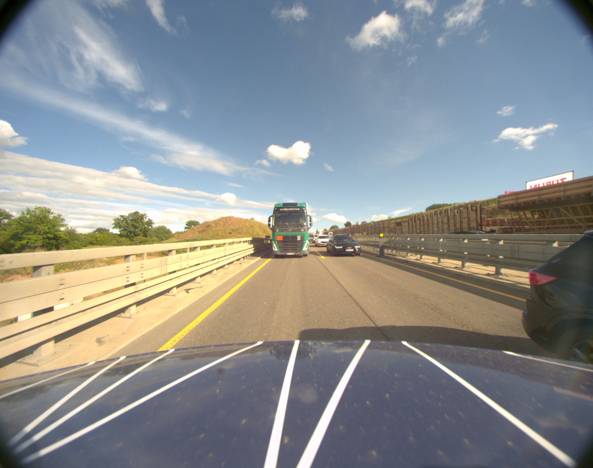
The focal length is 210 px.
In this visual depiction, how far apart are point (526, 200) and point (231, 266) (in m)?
27.8

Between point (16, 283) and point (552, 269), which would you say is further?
point (16, 283)

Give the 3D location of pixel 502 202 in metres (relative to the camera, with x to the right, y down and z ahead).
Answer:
(22.23, -3.64, 22.64)

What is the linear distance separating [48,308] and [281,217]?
12.7 m

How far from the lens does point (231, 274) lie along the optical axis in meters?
8.56

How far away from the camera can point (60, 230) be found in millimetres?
67867

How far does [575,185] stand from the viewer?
16667 millimetres

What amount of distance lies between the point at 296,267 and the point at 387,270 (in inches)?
163

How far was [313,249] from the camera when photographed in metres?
21.4

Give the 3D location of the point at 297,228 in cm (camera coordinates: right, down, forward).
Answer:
(-1, -47, 1326)

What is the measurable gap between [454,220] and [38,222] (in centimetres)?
10824

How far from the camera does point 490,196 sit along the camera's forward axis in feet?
217

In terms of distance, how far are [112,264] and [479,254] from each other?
976cm

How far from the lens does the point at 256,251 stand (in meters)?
14.9

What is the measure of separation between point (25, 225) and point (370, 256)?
101 metres

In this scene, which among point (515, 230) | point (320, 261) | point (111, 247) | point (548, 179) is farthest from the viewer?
point (111, 247)

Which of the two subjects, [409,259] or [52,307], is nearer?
[52,307]

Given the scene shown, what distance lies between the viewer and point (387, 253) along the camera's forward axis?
14.5m

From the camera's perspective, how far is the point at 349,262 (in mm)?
11567

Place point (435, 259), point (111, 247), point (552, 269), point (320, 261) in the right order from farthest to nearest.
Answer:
point (111, 247)
point (320, 261)
point (435, 259)
point (552, 269)

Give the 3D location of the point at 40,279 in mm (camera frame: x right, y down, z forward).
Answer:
(-3108, 520, 2513)

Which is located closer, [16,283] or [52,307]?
[16,283]

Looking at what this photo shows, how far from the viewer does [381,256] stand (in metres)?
12.9
